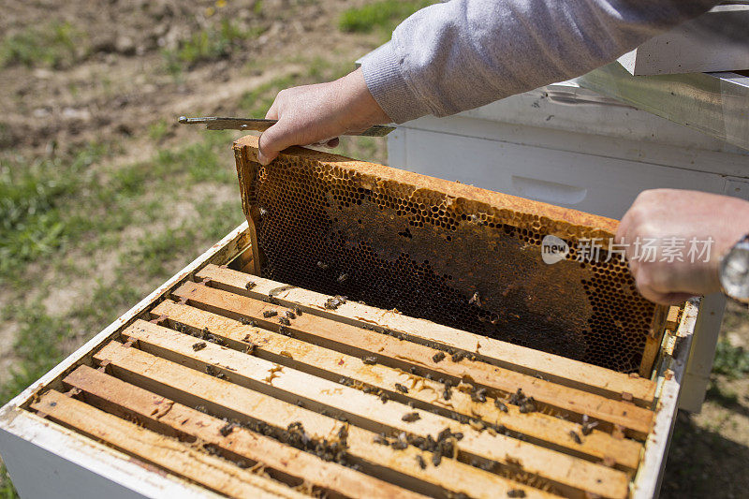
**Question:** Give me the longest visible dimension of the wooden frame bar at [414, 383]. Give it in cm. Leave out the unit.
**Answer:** 44.8

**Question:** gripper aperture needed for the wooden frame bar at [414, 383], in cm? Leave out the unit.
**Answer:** 2.5

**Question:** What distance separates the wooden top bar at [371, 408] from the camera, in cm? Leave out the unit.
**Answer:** 71.8

